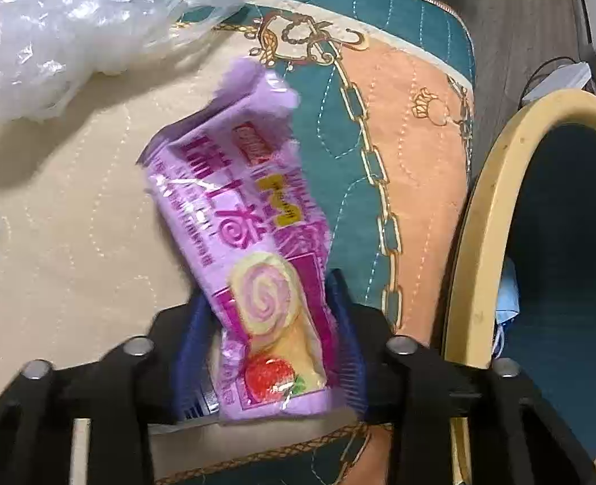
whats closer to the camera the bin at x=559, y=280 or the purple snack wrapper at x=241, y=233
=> the purple snack wrapper
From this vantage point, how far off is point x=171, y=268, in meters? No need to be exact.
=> 0.13 meters
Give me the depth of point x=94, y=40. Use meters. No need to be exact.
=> 0.10 meters
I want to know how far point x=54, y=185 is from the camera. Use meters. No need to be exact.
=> 0.12 meters
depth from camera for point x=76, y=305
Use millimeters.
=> 120 millimeters
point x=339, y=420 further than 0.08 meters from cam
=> yes
